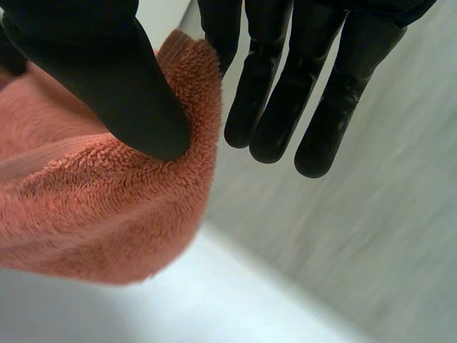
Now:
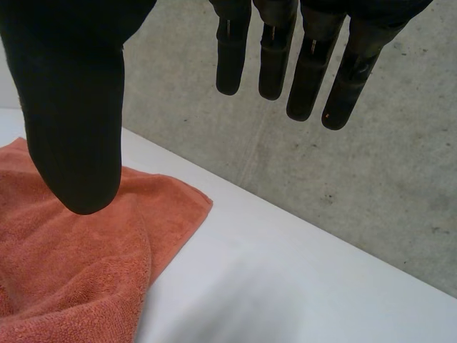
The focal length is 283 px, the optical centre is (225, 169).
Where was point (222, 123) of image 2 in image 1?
[277, 185]
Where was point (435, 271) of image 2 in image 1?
out of view
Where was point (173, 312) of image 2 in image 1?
out of view
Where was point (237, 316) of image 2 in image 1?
out of view
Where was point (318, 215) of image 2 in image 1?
[386, 309]
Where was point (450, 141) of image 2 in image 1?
out of view
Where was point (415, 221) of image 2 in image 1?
out of view
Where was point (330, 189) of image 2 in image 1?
[404, 279]
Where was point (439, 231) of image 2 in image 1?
out of view
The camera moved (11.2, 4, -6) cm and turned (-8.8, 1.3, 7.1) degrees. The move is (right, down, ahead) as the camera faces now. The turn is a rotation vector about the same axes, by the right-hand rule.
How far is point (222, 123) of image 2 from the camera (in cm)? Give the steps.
In image 1: (277, 185)
Lens distortion: small
Corrected for the turn = (277, 185) rotated by (8.8, -1.3, -7.1) degrees = (270, 135)
Disparity in x = 270 - 222 = 48 px
Pixels from centre = 270 - 225 = 45 px
Depth = (focal length * move right - pixels from centre * move ahead) / disparity = (283 * 11.2 - 45 * (-6)) / 48 = (3169.6 - (-270)) / 48 = 3439.6 / 48 = 71.7 cm
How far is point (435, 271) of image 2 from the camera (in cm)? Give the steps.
In image 1: out of view, so can't triangulate
Depth by eye: about 54.7 cm
